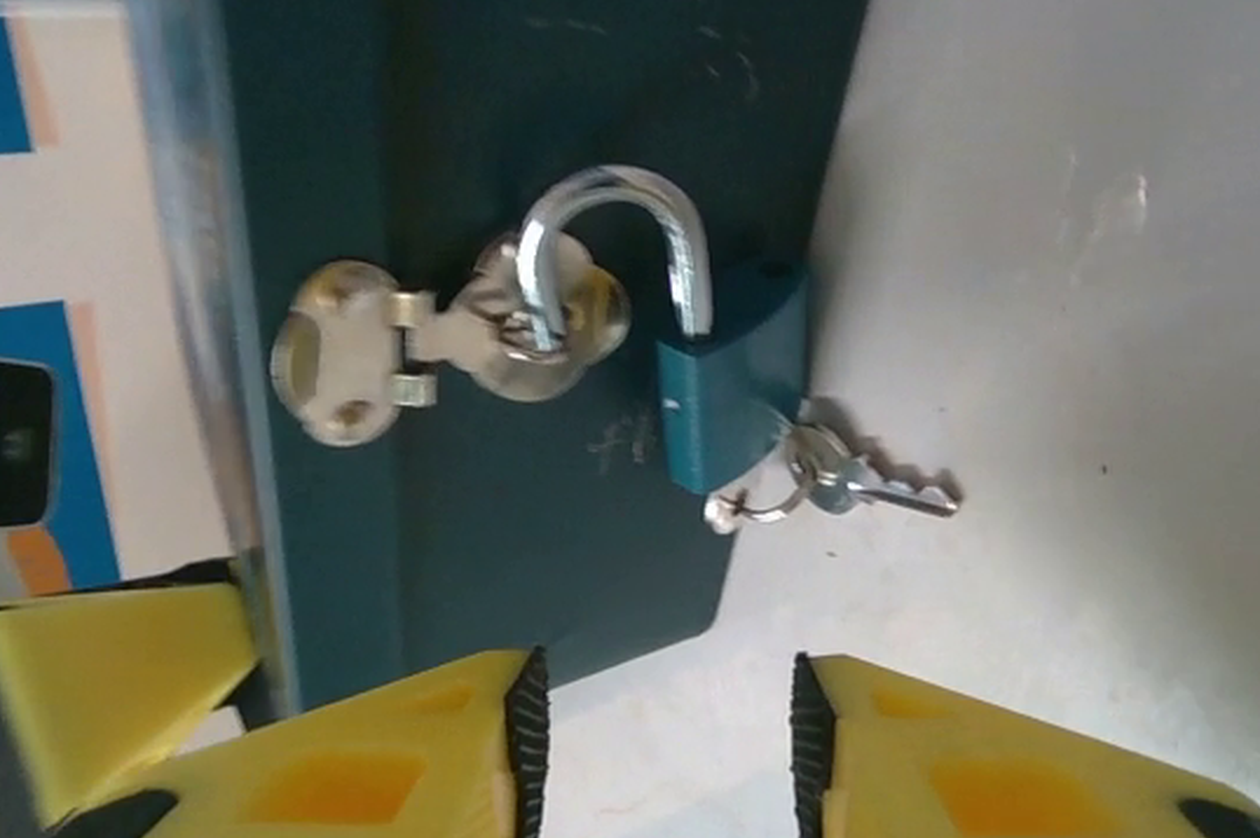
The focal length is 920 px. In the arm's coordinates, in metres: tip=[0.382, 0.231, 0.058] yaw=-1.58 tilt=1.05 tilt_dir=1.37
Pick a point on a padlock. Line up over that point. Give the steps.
Padlock: pixel (734, 408)
Going straight down, the gripper lands at: (966, 587)
Gap right in the picture ≈ -0.026 m
Gap up in the picture ≈ 0.019 m
Picture right, in the arm's axes = (cos(yaw), sin(yaw)) = (cos(-1.58), sin(-1.58)) = (-0.009, -1.000)
Picture up, in the arm's axes = (-sin(yaw), cos(yaw)) = (1.000, -0.009)
Move = gap right × picture right + gap up × picture up = -0.026 × (-0.009, -1.000) + 0.019 × (1.000, -0.009) = (0.019, 0.026) m
Goal = tip + move = (0.382, 0.231) + (0.019, 0.026) = (0.401, 0.257) m
Length of the move = √(0.019² + 0.026²) = 0.032 m
Already lined up (within 0.02 m)? 0.032 ≥ 0.02, so no
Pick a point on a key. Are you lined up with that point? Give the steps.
Key: pixel (895, 492)
Going straight down, the gripper lands at: (966, 587)
Gap right in the picture ≈ -0.013 m
Gap up in the picture ≈ 0.008 m
Picture right, in the arm's axes = (cos(yaw), sin(yaw)) = (cos(-1.58), sin(-1.58)) = (-0.009, -1.000)
Picture up, in the arm's axes = (-sin(yaw), cos(yaw)) = (1.000, -0.009)
Move = gap right × picture right + gap up × picture up = -0.013 × (-0.009, -1.000) + 0.008 × (1.000, -0.009) = (0.008, 0.013) m
Goal = tip + move = (0.382, 0.231) + (0.008, 0.013) = (0.390, 0.244) m
Length of the move = √(0.008² + 0.013²) = 0.015 m
Lined up (within 0.02 m)? 0.015 < 0.02, so yes
